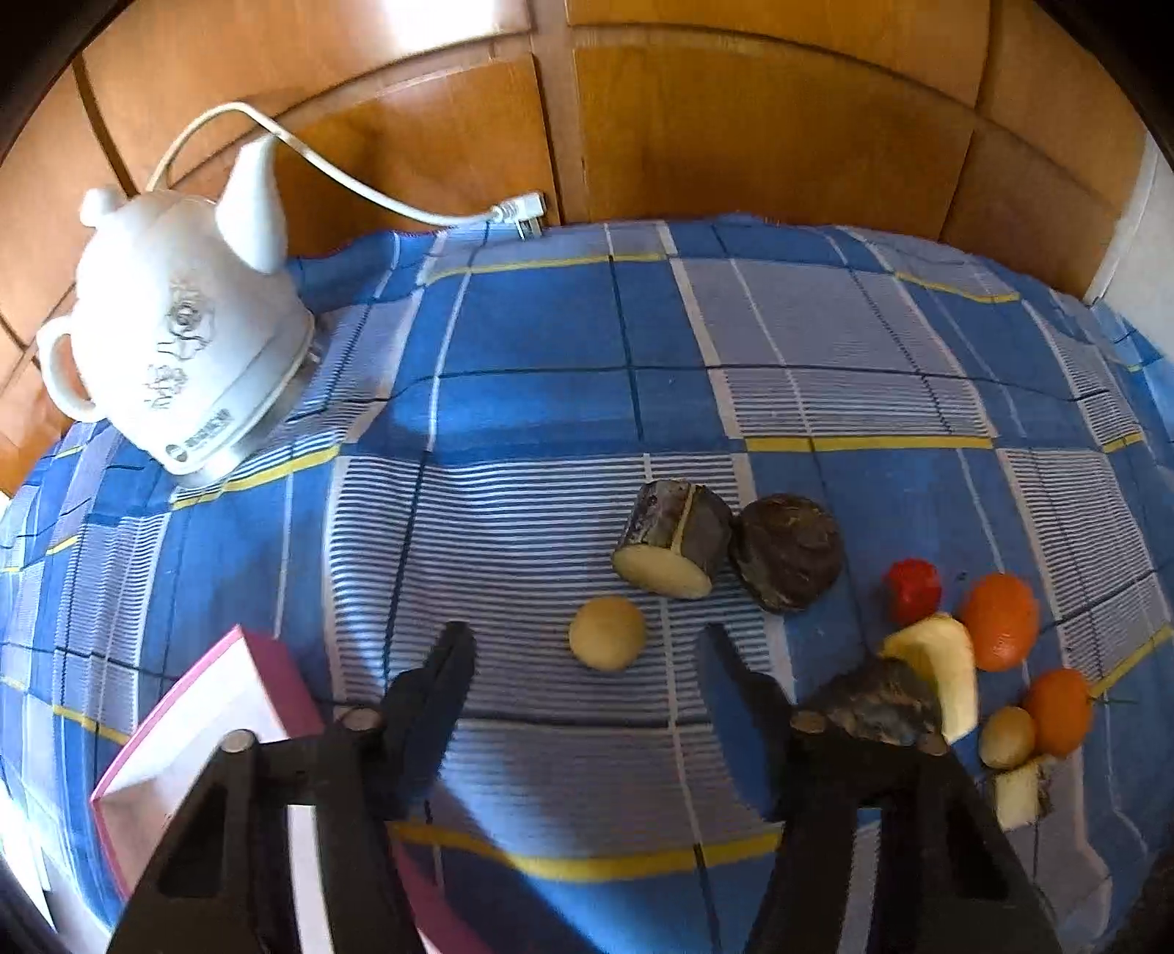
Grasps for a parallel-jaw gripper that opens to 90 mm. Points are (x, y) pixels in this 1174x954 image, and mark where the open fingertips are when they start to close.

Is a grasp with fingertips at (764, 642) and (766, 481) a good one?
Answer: Yes

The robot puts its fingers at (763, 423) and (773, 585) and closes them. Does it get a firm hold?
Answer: No

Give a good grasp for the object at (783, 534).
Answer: [[719, 468], [721, 658]]

